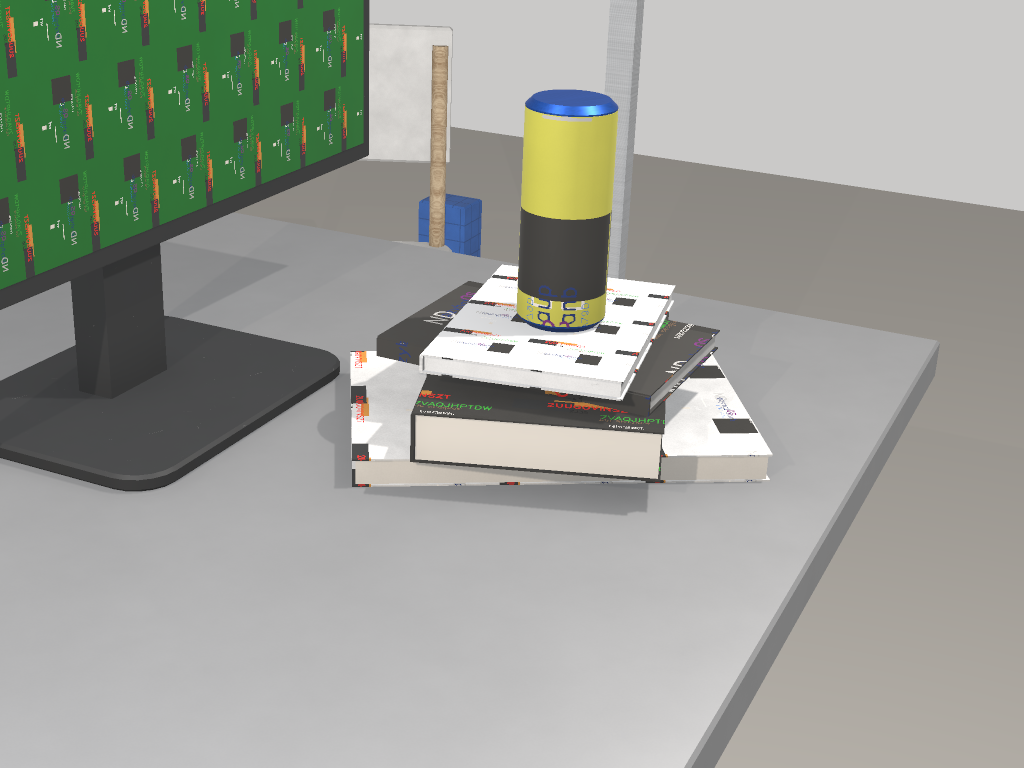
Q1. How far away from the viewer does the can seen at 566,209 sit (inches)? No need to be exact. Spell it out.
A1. Thirty-four inches

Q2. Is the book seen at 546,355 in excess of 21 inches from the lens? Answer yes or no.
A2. Yes

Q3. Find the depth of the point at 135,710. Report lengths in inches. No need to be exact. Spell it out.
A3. Twenty-six inches

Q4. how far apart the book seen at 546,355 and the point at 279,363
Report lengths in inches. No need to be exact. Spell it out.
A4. Nine inches

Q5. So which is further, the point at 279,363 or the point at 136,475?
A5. The point at 279,363

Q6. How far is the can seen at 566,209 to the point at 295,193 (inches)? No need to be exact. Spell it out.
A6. One hundred fifty-five inches

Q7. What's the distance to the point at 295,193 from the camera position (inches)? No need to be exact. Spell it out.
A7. One hundred eighty-five inches

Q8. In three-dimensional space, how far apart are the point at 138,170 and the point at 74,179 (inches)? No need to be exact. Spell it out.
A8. Two inches

